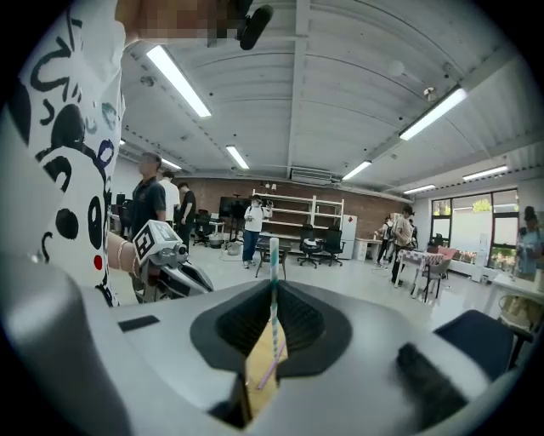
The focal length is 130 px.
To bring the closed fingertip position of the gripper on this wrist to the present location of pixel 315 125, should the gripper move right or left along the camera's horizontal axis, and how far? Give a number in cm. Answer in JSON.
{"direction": "right", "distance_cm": 81.3}

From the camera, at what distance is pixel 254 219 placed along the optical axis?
109.00 inches

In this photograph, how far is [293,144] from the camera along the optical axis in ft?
8.464

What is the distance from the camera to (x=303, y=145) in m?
2.865

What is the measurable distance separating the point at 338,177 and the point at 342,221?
1.620 metres

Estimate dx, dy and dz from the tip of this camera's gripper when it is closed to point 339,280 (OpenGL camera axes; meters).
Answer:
(1.444, -1.318, -2.387)

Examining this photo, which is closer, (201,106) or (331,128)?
(201,106)

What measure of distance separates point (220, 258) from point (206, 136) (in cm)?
311.5

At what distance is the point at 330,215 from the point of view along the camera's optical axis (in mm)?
4337

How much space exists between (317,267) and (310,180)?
2.914m

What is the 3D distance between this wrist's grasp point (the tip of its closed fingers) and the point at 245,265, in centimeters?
306.2

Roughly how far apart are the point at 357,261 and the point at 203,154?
635.7 centimetres

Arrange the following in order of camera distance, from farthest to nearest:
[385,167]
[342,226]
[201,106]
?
[342,226], [385,167], [201,106]

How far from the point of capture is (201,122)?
7.038ft

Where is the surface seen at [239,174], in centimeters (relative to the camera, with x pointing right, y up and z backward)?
(-137.1, 173.0, -482.9)

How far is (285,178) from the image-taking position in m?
4.825

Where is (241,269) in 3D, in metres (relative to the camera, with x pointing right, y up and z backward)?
(-0.716, -1.140, -2.702)

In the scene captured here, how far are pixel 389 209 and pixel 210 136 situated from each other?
7.135m

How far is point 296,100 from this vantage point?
4.693 feet

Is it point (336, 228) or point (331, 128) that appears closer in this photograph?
point (331, 128)

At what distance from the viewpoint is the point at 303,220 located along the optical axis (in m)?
4.742

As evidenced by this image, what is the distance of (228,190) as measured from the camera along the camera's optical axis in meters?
4.891

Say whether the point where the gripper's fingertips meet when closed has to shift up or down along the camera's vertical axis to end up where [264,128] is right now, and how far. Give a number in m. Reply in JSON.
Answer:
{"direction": "up", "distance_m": 1.937}

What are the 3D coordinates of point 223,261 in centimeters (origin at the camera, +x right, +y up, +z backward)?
(-126.2, -108.2, -297.8)

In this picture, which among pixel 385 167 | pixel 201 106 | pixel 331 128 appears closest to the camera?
pixel 201 106

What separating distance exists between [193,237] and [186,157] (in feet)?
9.789
